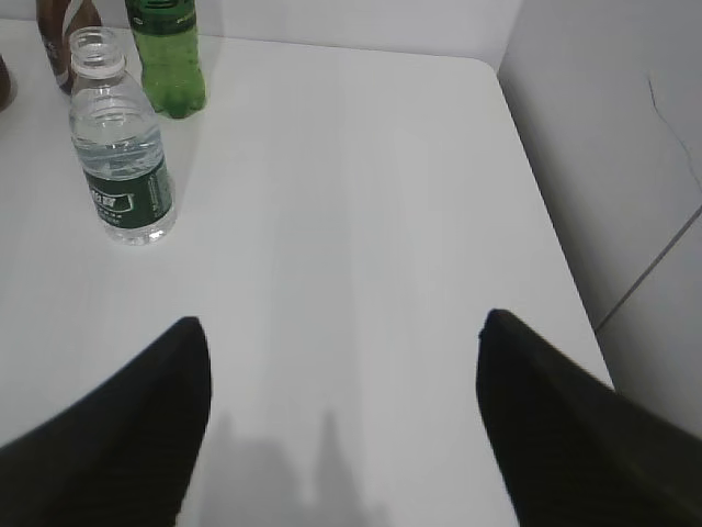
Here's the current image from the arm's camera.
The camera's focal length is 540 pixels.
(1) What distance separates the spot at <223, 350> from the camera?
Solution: 38.2 centimeters
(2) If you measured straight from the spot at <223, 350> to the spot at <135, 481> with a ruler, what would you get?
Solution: 30.9 centimeters
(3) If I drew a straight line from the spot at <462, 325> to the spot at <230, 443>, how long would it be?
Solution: 18.8 centimeters
